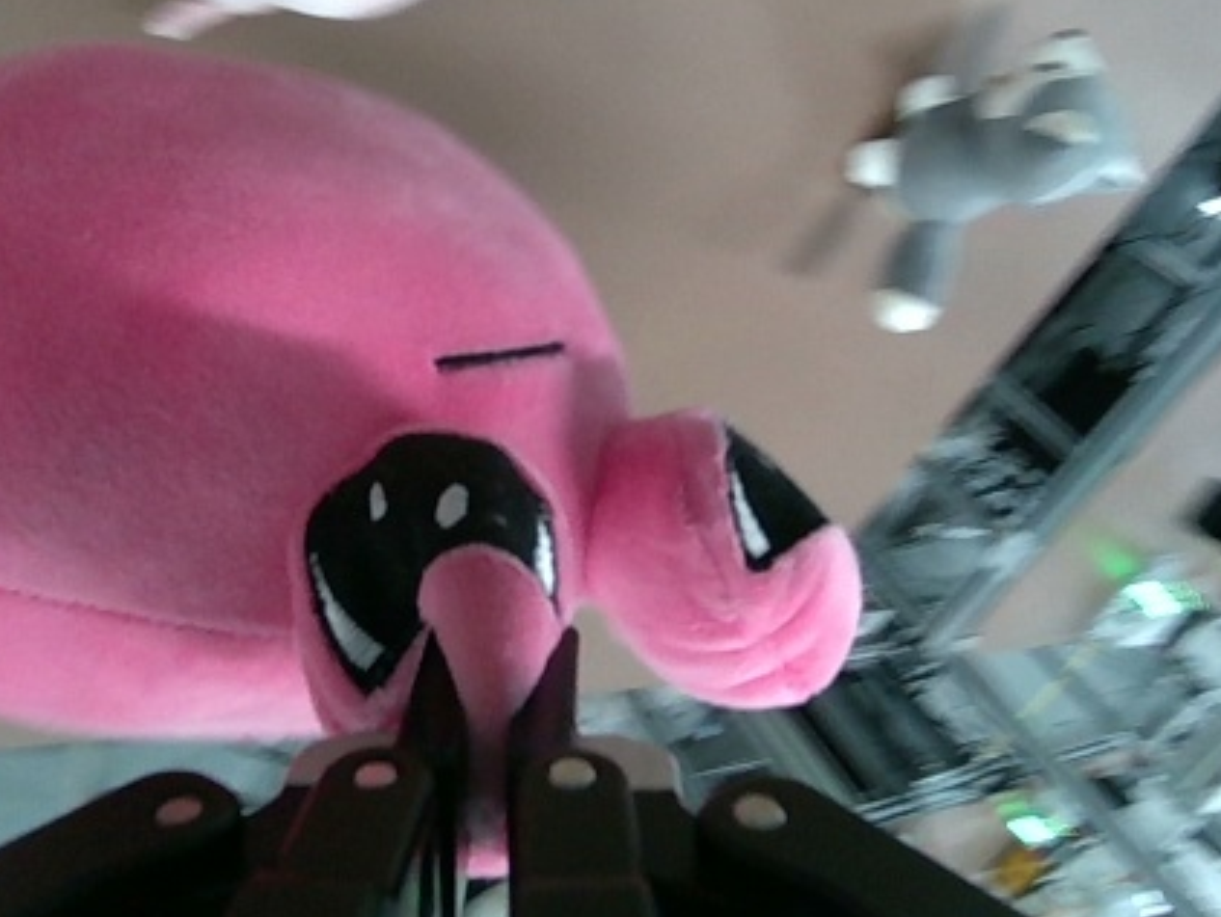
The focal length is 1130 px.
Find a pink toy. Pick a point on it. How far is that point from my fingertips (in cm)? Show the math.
Where the fingertips would meet: at (500, 731), depth ≈ 16.4 cm
Pink toy: at (108, 389), depth ≈ 17.8 cm
Ahead = object depth − fingertip depth = 17.8 − 16.4 = 1.4 cm
Right of the fingertips ≈ -6.3 cm
Down from the fingertips ≈ -4.9 cm
Straight-line distance = √(ahead² + right² + down²) = √(1.4² + (-6.3)² + (-4.9)²) = 8.1 cm
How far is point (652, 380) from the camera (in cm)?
101.3
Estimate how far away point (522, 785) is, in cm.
11.8
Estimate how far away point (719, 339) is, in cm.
103.0
